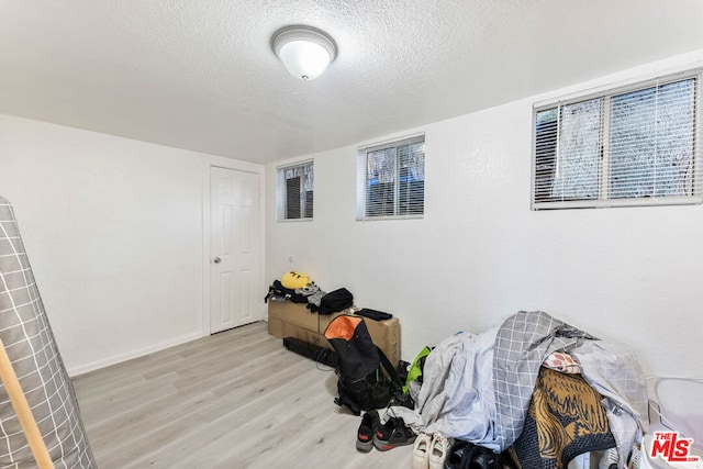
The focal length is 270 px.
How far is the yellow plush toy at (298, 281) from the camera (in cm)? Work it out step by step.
Edges: (280, 281), (312, 281)
Real size across the line of sight ~ 38.4 cm
Size in pixels = 312 - 280 = 32 px
Depth = focal length * real size / size in pixels = 270 * 38.4 / 32 = 324.0 cm
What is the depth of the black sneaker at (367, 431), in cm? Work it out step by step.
Edges: (373, 410), (361, 452)
Real size across the line of sight ~ 27.6 cm
Size in pixels = sqrt((373 - 361)**2 + (452 - 410)**2) = 44 px
Depth = focal length * real size / size in pixels = 270 * 27.6 / 44 = 169.4 cm
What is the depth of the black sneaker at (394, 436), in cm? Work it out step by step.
Edges: (373, 436), (416, 435)
Real size across the line of sight ~ 26.9 cm
Size in pixels = sqrt((416 - 373)**2 + (436 - 435)**2) = 43 px
Depth = focal length * real size / size in pixels = 270 * 26.9 / 43 = 168.9 cm
